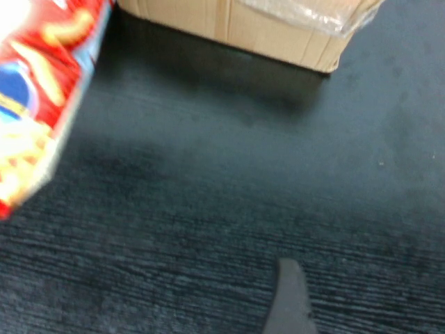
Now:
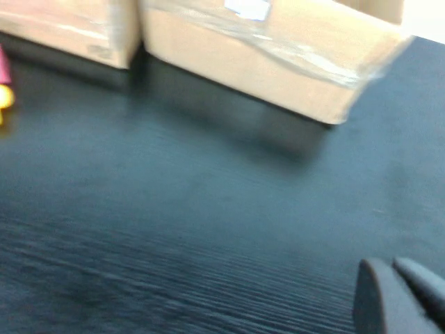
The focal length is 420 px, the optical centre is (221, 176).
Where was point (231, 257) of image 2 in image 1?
[234, 227]
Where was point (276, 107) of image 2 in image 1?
[268, 61]
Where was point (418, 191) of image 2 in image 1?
[423, 136]
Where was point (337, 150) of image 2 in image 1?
[336, 101]
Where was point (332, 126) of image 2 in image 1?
[330, 76]
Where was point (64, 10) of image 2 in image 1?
out of view
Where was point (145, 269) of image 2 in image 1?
[151, 248]
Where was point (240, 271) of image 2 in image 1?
[245, 239]
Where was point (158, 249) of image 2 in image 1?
[161, 227]
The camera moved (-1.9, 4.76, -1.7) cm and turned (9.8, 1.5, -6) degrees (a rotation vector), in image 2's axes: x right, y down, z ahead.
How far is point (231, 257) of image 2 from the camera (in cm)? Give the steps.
Same point in image 1: (234, 227)
Lens distortion: small
Without the rotation = (234, 227) rotated by (-9.8, -1.5, 6) degrees = (214, 303)
Parallax in y = 303 - 257 = 46 px
Pixels from centre = 303 - 176 = 127 px
Depth = (focal length * move down - pixels from centre * move ahead) / parallax = (420 * 4.76 - 127 * (-1.7)) / 46 = (1999.2 - (-215.9)) / 46 = 2215.1 / 46 = 48.2 cm
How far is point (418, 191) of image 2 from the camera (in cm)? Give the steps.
Same point in image 1: (423, 136)
Lens distortion: small
Without the rotation = (423, 136) rotated by (-9.8, -1.5, 6) degrees = (409, 229)
Parallax in y = 229 - 191 = 38 px
Pixels from centre = 229 - 176 = 53 px
Depth = (focal length * move down - pixels from centre * move ahead) / parallax = (420 * 4.76 - 53 * (-1.7)) / 38 = (1999.2 - (-90.1)) / 38 = 2089.3 / 38 = 55.0 cm
